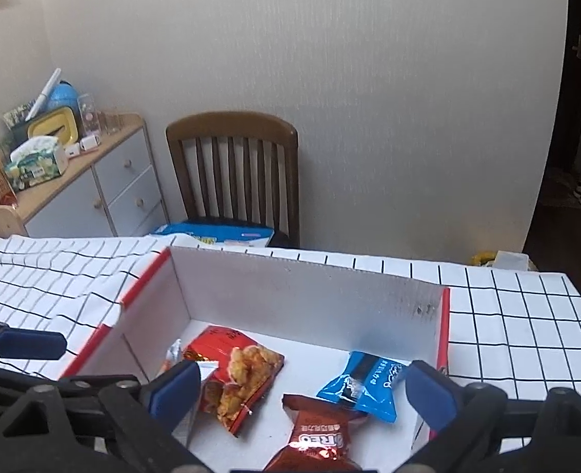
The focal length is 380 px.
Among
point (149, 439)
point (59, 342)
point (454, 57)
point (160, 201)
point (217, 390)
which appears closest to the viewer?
point (149, 439)

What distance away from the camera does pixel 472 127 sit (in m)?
0.999

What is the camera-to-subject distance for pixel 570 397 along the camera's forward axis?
0.069 meters

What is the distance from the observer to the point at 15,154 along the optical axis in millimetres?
786

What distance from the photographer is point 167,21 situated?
3.122 feet

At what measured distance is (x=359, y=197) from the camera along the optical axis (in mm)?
1199

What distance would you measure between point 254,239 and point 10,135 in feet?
2.624

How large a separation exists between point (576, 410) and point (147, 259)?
53.0 cm

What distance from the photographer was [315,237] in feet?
4.288

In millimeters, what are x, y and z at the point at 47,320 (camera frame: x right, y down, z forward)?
(-343, 108, 449)

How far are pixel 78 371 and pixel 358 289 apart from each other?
25.1cm

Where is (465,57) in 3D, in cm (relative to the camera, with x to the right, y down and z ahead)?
(46.9, -50.5, 88.9)

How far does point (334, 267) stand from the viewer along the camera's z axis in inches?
13.07

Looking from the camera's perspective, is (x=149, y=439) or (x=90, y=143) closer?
(x=149, y=439)

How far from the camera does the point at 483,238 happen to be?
1.195m

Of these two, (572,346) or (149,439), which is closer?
(149,439)

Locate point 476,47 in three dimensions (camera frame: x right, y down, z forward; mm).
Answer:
(495, -531, 864)

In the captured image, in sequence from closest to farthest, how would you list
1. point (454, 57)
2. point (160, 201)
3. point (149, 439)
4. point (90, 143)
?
1. point (149, 439)
2. point (454, 57)
3. point (90, 143)
4. point (160, 201)

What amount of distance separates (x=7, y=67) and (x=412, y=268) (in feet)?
4.073

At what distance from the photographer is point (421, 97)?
3.227ft

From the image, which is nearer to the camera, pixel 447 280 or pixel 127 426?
pixel 127 426

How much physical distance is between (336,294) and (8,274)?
590 mm

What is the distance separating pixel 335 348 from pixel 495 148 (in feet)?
3.082
